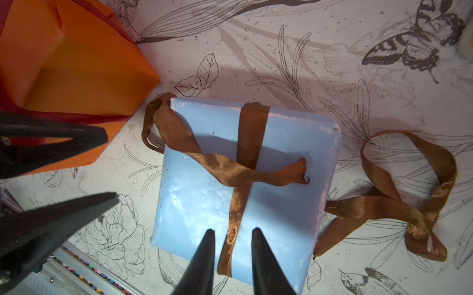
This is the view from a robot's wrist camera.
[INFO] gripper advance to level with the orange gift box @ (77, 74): 3.6 inches
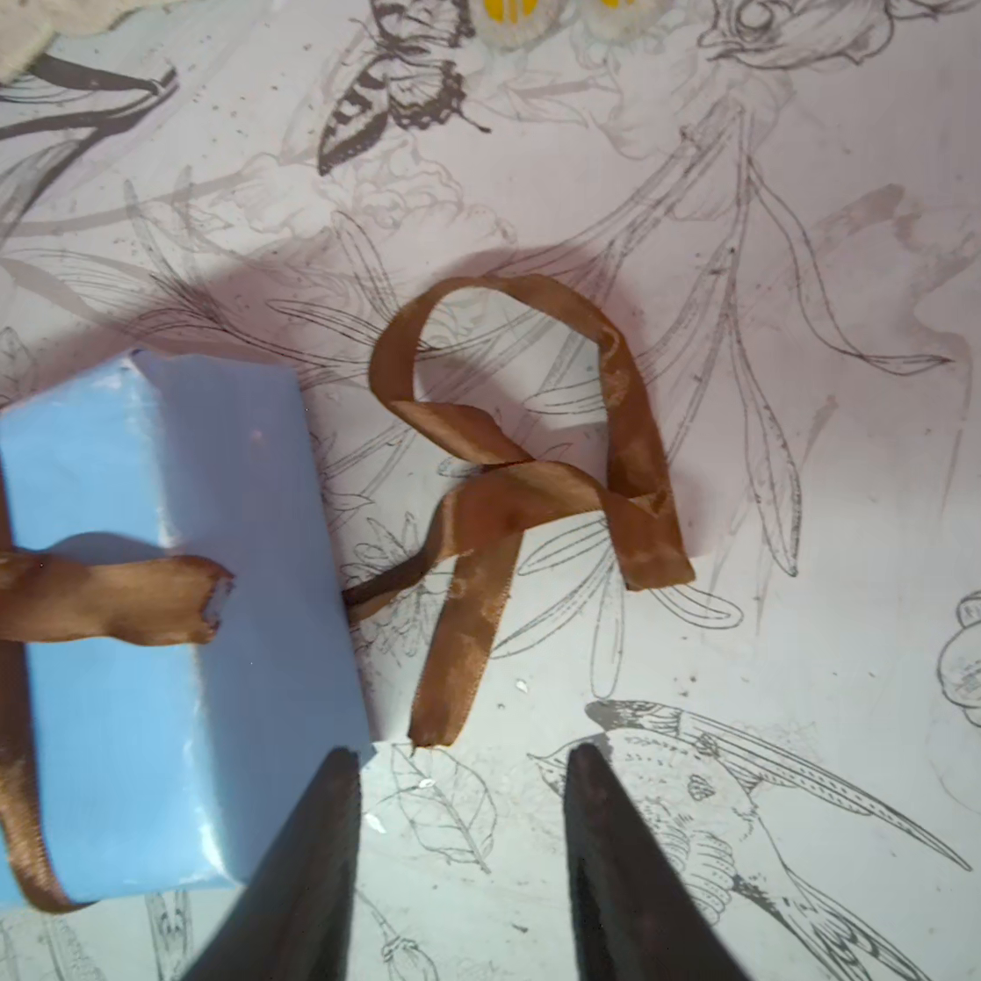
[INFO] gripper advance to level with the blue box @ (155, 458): 2.8 inches
